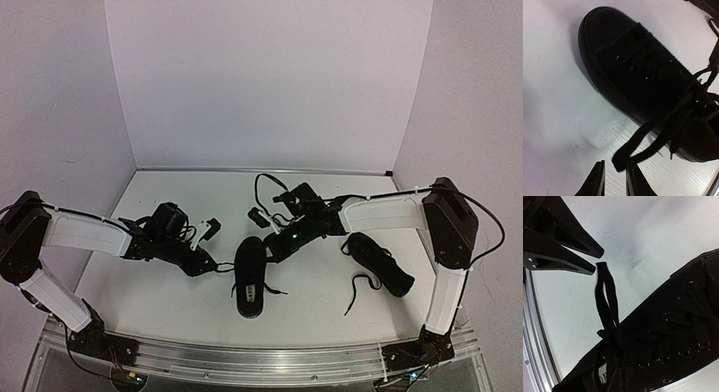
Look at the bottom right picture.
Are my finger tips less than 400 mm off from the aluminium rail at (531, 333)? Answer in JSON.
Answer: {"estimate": true}
